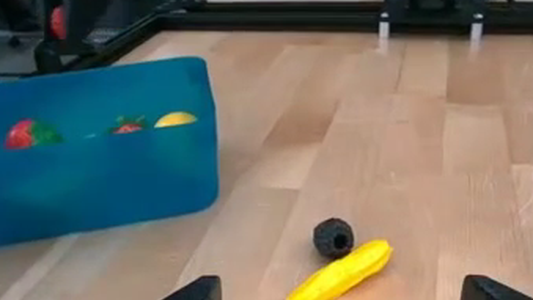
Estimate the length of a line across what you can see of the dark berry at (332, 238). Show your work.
Physical size: about 2.2 cm
Endpoints: (315, 247), (351, 229)
Apparent size = sqrt((351 - 315)^2 + (247 - 229)^2) = 40 px
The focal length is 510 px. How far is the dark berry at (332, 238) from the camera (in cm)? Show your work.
Depth = focal length * physical size / apparent size = 510 * 2.2 / 40 = 28.1 cm
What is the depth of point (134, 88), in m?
0.395
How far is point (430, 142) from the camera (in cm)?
39.3
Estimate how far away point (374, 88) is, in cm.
48.4
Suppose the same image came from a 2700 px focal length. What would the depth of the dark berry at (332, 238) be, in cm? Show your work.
Depth = focal length * physical size / apparent size = 2700 * 2.2 / 40 = 148.5 cm
